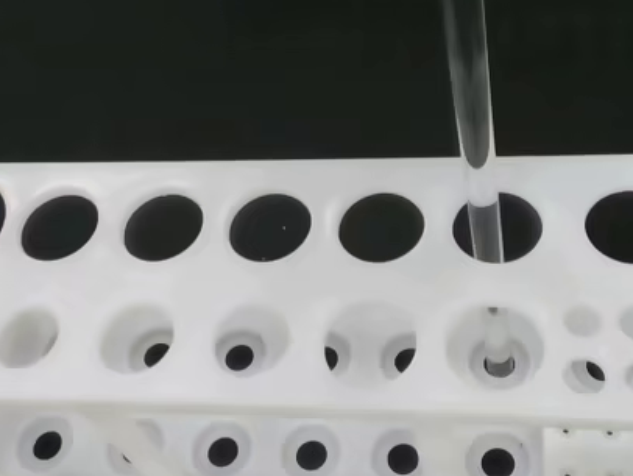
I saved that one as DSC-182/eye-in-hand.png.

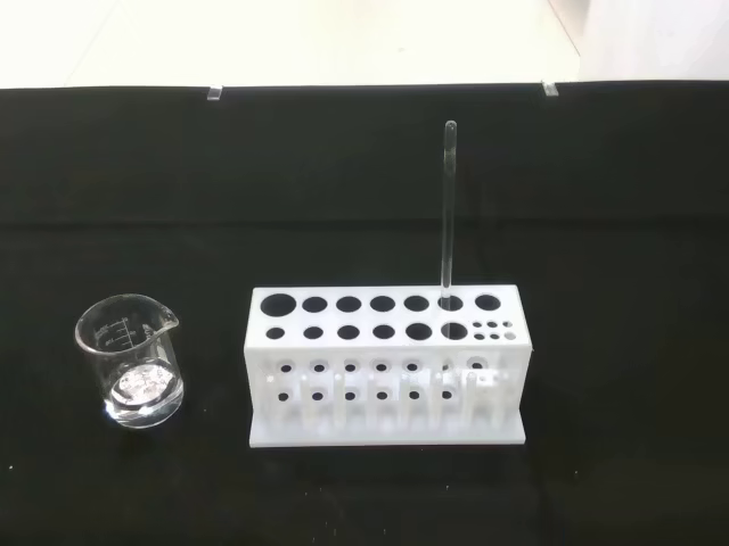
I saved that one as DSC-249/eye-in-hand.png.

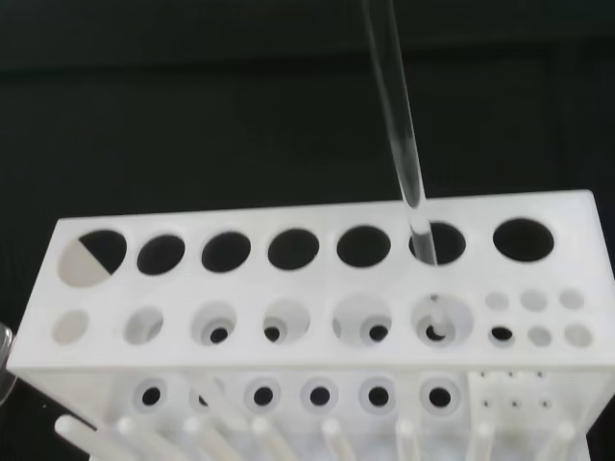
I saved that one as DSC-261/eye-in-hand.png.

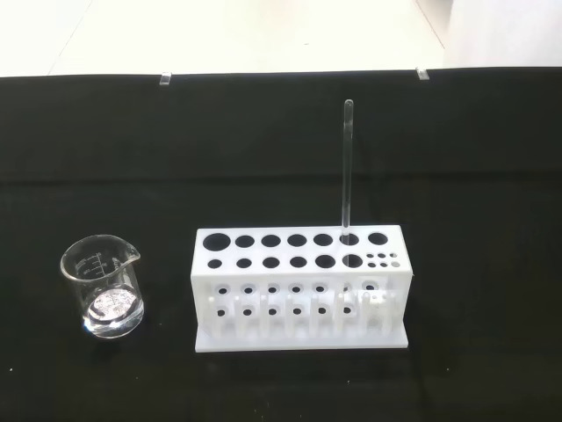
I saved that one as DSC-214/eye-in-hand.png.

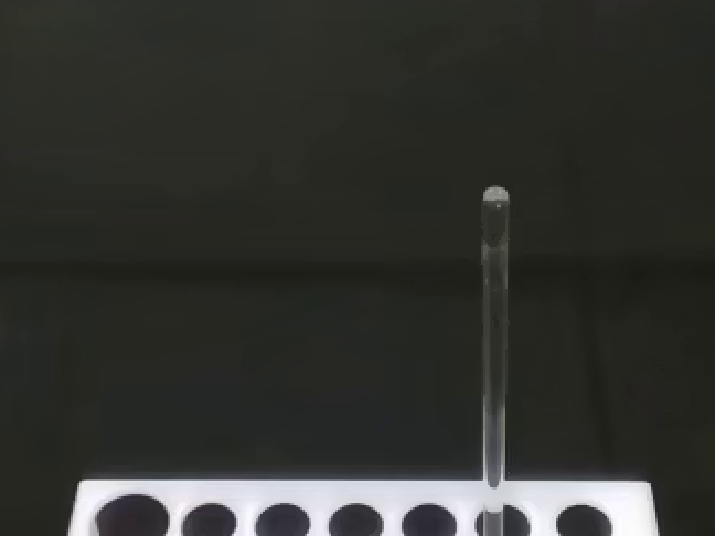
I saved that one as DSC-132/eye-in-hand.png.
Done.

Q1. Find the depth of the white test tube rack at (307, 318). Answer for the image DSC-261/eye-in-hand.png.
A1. 220 millimetres

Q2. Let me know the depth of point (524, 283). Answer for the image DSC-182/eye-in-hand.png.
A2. 220 millimetres

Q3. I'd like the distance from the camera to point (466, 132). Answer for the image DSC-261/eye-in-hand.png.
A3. 366 millimetres

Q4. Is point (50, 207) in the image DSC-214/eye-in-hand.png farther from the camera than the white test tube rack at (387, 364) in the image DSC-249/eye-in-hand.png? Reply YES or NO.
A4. YES

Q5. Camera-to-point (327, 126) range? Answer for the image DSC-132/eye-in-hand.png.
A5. 826 millimetres

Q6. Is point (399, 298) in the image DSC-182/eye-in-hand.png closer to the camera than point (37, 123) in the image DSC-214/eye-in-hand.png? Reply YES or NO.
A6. YES

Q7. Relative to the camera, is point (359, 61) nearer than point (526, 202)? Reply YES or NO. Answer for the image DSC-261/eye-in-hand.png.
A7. NO

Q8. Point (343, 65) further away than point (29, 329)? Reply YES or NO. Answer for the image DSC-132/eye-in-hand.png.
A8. YES

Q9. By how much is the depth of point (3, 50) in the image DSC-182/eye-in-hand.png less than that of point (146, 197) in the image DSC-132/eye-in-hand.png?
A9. 365 millimetres

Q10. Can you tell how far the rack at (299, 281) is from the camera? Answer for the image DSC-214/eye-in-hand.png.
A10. 560 millimetres

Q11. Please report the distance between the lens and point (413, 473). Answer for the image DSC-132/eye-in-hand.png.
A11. 644 millimetres

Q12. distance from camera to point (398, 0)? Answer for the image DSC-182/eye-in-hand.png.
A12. 396 millimetres

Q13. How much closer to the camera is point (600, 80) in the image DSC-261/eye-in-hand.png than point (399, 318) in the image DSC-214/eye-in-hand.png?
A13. 224 millimetres

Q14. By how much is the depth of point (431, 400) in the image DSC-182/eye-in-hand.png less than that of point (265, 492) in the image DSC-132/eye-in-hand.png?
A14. 326 millimetres

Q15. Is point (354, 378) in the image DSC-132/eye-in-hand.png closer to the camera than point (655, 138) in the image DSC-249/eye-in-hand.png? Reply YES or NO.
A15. YES

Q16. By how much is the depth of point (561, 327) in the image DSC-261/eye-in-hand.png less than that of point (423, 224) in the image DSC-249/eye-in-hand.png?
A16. 608 millimetres

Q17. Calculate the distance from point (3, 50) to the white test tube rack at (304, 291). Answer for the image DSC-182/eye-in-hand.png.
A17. 250 millimetres

